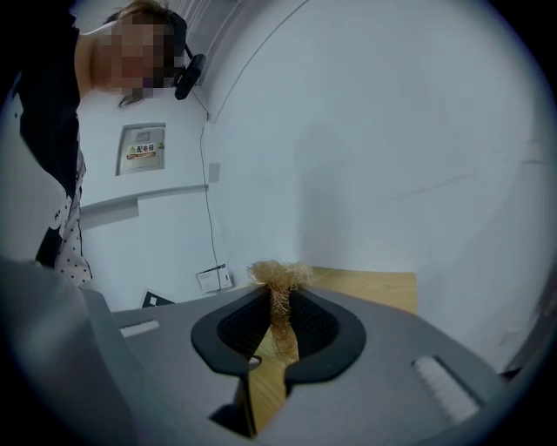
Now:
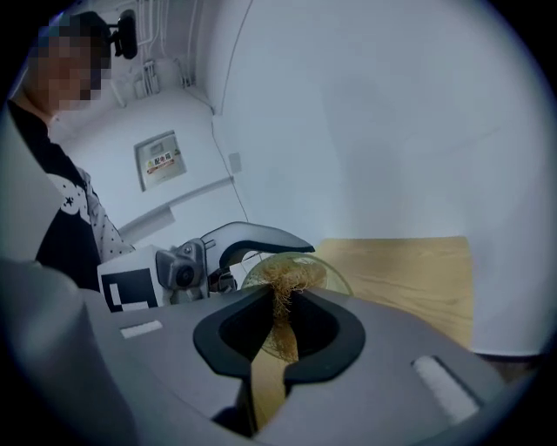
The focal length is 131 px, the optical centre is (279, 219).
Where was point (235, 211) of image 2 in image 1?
[201, 220]
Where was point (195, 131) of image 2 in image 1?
[184, 131]
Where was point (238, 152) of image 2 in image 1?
[220, 163]
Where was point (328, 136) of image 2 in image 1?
[300, 169]
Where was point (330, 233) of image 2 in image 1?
[288, 258]
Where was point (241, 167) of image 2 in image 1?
[218, 178]
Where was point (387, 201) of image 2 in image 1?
[341, 235]
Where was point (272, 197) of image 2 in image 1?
[241, 214]
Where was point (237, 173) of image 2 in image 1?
[212, 183]
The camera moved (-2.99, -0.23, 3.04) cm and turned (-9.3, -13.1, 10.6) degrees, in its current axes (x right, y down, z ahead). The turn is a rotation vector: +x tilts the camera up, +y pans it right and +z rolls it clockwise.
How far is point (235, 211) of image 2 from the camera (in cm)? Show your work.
In image 1: (201, 220)
Lens distortion: too large to triangulate
Depth by eye ≈ 122.4 cm
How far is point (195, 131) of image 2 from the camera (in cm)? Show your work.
In image 1: (184, 131)
Lens distortion: too large to triangulate
Depth by eye ≈ 109.2 cm
